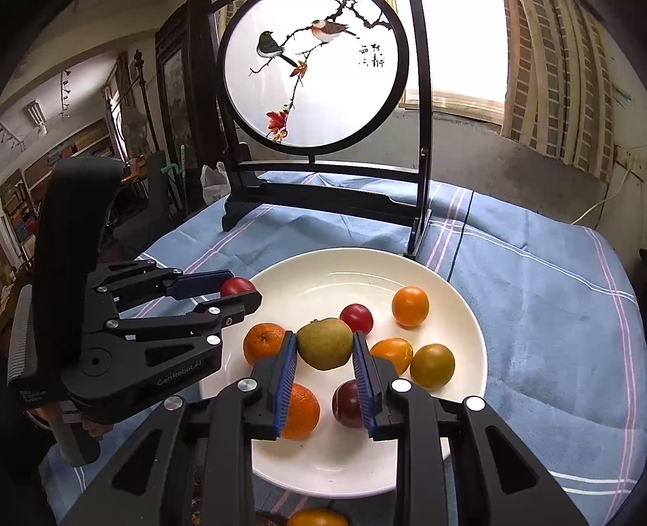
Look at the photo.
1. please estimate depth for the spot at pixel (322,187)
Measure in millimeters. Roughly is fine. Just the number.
377
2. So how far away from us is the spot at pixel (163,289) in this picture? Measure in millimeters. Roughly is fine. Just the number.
155
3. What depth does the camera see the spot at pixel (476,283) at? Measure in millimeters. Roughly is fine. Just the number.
274
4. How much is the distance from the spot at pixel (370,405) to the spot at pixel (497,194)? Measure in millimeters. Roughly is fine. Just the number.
1017
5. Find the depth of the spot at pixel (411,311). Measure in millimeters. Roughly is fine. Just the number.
222
